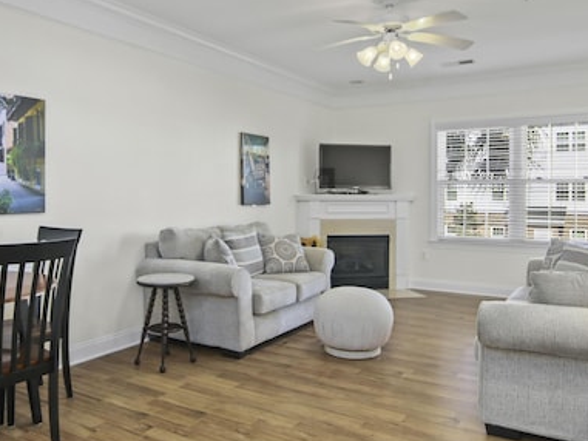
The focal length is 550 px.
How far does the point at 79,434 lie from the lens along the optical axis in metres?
2.86

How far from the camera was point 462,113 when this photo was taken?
22.6 feet

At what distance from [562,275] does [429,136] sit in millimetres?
4381

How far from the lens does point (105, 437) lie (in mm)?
2838

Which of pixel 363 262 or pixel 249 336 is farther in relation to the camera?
pixel 363 262

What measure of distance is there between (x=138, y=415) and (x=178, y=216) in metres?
2.15

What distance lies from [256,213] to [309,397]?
2939mm

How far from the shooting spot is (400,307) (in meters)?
6.08

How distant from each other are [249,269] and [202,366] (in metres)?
1.12

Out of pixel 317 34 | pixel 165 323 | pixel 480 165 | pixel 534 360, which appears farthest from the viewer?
pixel 480 165

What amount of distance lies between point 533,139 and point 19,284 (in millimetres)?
5970

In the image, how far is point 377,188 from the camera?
284 inches

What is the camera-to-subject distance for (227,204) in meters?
5.61

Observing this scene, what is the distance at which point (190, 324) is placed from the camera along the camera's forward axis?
4390mm

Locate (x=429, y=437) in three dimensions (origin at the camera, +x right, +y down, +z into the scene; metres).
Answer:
(0.70, 1.12, 2.94)

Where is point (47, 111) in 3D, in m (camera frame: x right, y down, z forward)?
(-1.72, -0.76, 3.70)

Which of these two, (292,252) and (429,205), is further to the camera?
(429,205)

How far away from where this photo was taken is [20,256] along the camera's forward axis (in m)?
2.36

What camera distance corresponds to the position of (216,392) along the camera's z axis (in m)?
3.50

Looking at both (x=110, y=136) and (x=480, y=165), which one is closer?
(x=110, y=136)

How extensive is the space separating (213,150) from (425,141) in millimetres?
3047

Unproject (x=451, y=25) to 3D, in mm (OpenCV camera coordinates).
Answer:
(1355, -1691, 4772)

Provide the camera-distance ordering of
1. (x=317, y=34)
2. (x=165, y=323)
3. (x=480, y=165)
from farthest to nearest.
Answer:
(x=480, y=165) → (x=317, y=34) → (x=165, y=323)
